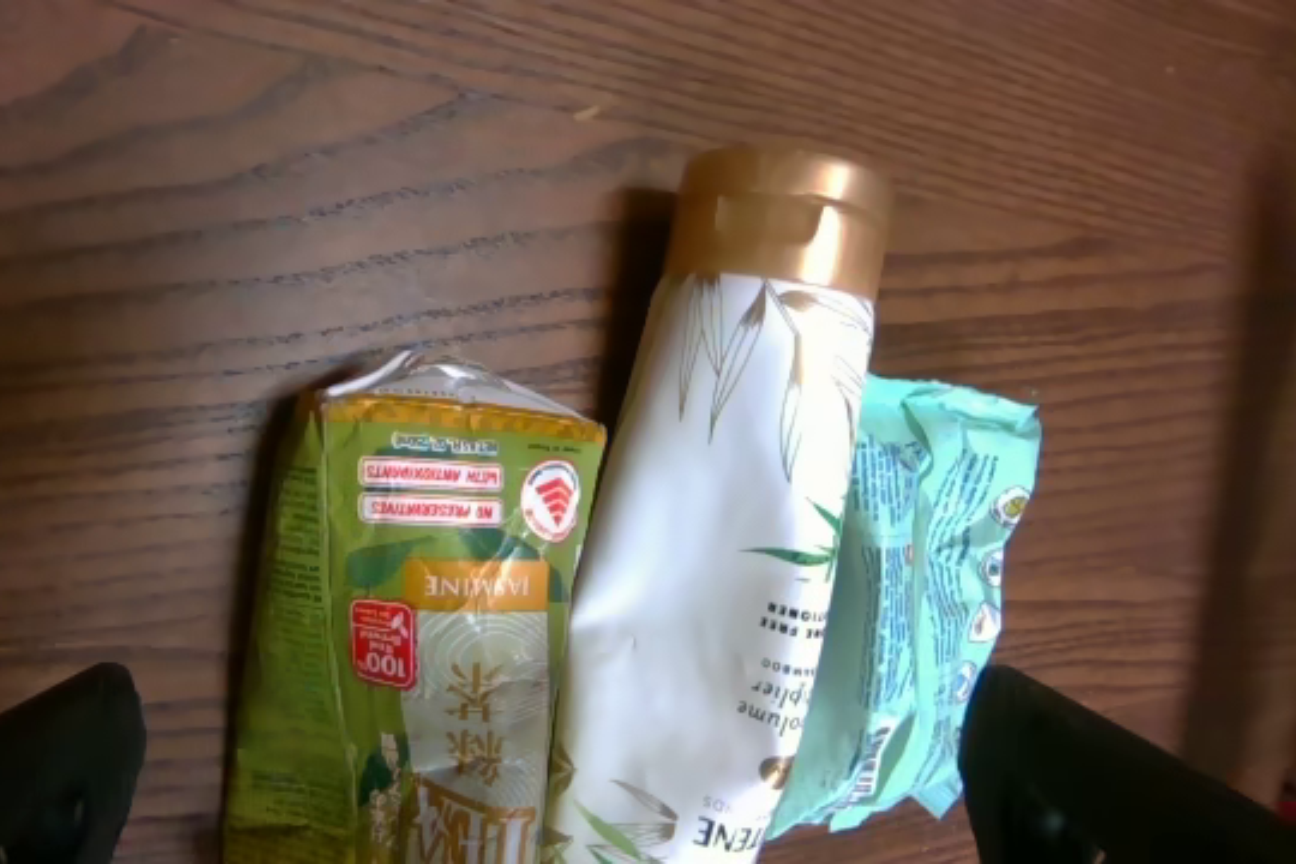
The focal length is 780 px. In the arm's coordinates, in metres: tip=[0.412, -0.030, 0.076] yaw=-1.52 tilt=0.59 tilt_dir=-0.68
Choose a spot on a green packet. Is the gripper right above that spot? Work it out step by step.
Green packet: at (435, 459)
Where the gripper would land: (436, 627)
Offset right in the image ≈ -0.001 m
Offset up in the image ≈ 0.028 m
Image right, in the arm's axes = (cos(yaw), sin(yaw)) = (cos(-1.52), sin(-1.52)) = (0.051, -0.999)
Image up, in the arm's axes = (-sin(yaw), cos(yaw)) = (0.999, 0.051)
Move = offset right * image right + offset up * image up = -0.001 * (0.051, -0.999) + 0.028 * (0.999, 0.051) = (0.028, 0.002) m
Target = tip + move = (0.412, -0.030) + (0.028, 0.002) = (0.440, -0.028) m
Distance to move = sqrt(0.028^2 + 0.002^2) = 0.028 m
Lined up (within 0.02 m)? 0.028 >= 0.02, so no
